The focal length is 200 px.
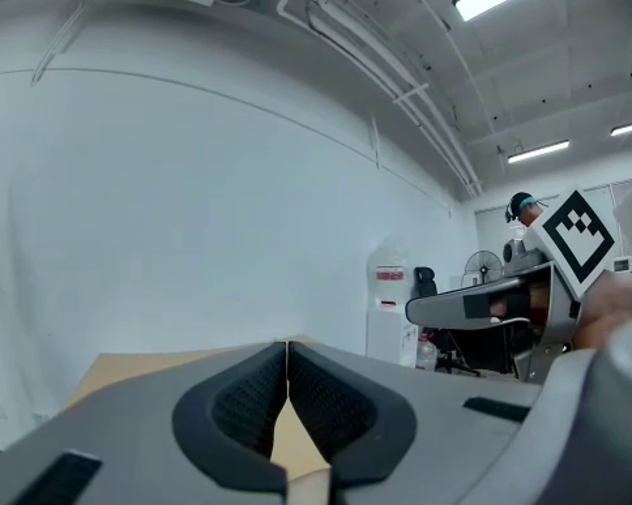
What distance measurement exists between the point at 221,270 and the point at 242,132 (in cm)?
88.3

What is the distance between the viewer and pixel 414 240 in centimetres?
237.4

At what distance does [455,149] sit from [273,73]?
3.006m

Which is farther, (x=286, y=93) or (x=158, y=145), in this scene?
(x=286, y=93)

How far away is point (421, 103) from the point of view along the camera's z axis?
1975 millimetres

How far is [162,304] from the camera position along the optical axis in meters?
0.745

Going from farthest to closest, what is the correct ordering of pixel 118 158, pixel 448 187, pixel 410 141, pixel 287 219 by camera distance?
pixel 448 187, pixel 410 141, pixel 287 219, pixel 118 158

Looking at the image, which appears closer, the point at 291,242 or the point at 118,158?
the point at 118,158

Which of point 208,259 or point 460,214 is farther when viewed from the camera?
point 460,214

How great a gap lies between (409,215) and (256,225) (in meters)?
1.982

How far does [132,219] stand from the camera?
26.80 inches

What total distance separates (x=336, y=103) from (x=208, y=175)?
1.593 meters

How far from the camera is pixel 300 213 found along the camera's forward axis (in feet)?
4.308

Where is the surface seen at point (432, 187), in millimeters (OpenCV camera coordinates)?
(2033, -1099, 3125)

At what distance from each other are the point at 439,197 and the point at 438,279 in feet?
4.975

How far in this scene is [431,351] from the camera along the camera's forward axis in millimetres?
1796

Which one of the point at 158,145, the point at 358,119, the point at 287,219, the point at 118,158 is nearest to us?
the point at 118,158

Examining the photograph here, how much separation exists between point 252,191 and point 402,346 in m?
1.573

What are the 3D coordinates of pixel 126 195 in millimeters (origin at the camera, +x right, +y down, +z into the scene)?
(-888, -272, 660)

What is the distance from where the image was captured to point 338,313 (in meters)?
1.456

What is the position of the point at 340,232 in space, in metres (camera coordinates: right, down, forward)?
(0.189, -0.152, 1.536)

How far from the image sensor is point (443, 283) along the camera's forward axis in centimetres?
299.0

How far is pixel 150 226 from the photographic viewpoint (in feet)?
2.414
